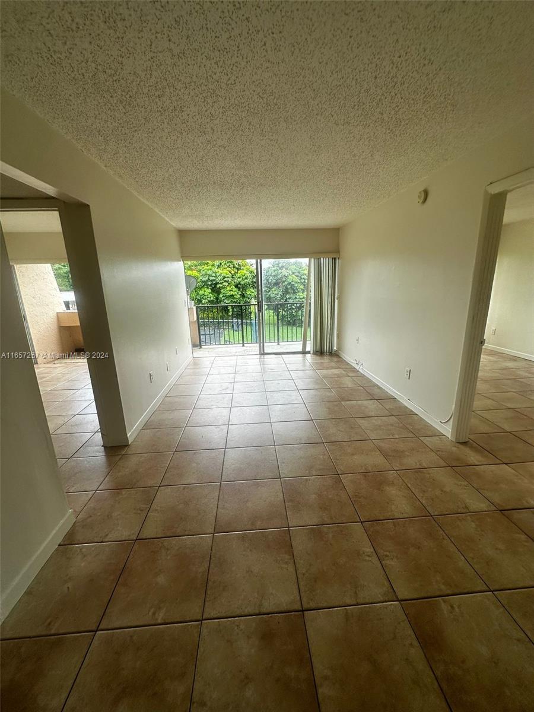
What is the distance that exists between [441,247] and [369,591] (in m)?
2.38

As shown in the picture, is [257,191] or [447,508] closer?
[447,508]

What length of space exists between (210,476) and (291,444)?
0.70 m

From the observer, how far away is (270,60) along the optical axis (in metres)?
1.07

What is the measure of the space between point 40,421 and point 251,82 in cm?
191

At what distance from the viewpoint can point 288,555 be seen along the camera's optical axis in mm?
1277

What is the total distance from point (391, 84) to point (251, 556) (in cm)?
234

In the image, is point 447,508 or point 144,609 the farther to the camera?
point 447,508

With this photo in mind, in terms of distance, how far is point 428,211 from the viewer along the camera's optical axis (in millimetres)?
2295

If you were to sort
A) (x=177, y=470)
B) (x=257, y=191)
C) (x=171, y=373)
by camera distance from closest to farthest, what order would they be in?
(x=177, y=470)
(x=257, y=191)
(x=171, y=373)

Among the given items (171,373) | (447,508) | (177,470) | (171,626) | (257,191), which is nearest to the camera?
(171,626)

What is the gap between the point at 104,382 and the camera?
6.80 ft

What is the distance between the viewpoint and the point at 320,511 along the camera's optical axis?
1515 mm

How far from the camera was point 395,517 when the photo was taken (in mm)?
1465

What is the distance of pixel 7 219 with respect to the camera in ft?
9.58

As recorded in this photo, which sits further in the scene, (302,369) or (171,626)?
(302,369)

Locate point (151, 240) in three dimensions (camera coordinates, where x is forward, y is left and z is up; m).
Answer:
(2.99, 1.32, 1.33)

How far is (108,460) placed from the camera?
205cm

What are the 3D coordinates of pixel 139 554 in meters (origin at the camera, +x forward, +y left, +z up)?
(1.30, 0.63, -0.99)

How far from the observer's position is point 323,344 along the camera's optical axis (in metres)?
5.09

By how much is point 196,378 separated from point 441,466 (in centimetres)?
307

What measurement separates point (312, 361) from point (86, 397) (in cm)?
339

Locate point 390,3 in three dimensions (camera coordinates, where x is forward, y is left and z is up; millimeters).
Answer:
(869, -411, 1171)
